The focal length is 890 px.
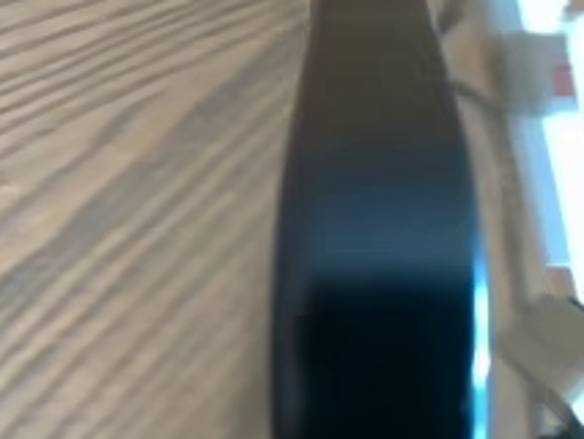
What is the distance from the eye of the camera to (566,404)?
22.7cm

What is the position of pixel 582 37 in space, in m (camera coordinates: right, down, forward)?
(0.155, -0.097, 0.459)

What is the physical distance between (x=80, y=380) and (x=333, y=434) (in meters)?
0.196

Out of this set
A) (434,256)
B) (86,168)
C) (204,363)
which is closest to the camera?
(434,256)

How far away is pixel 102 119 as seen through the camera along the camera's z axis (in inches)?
9.85

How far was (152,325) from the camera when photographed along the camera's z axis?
10.32 inches

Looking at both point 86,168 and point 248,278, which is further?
point 248,278

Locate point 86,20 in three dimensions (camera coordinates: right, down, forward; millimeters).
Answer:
(-55, -54, 246)

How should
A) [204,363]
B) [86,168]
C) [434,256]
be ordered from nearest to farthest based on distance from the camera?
[434,256], [86,168], [204,363]

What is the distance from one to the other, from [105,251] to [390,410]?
0.666 ft

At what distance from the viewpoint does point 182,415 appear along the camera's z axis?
0.890ft

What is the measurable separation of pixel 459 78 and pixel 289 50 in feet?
0.489

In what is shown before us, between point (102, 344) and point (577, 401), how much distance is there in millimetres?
127

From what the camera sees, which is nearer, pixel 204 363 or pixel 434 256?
pixel 434 256

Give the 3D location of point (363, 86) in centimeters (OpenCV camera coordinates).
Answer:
(0.6, -1.0, 6.8)

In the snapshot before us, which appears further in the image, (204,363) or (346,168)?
(204,363)

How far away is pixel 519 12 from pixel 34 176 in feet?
1.057

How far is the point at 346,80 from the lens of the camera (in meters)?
0.069

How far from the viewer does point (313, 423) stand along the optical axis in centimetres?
5.5

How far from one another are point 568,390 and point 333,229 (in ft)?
0.628

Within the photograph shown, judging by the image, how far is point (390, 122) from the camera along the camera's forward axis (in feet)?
0.205

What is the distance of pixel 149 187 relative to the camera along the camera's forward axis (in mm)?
263

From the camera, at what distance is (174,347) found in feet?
0.883
